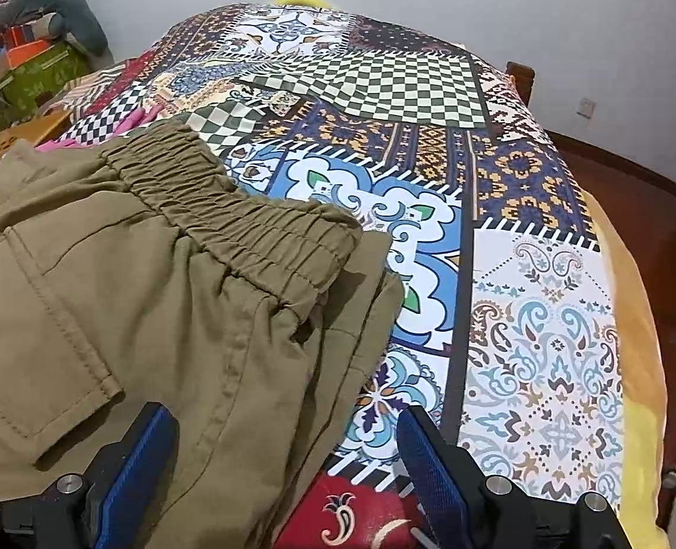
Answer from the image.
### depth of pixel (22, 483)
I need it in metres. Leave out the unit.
0.069

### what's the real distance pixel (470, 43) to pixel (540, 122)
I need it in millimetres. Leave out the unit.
486

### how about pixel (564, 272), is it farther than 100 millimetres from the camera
Yes.

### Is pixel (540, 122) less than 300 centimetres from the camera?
Yes.

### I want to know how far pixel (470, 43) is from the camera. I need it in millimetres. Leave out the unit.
1189

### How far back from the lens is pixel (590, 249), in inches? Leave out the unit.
8.3

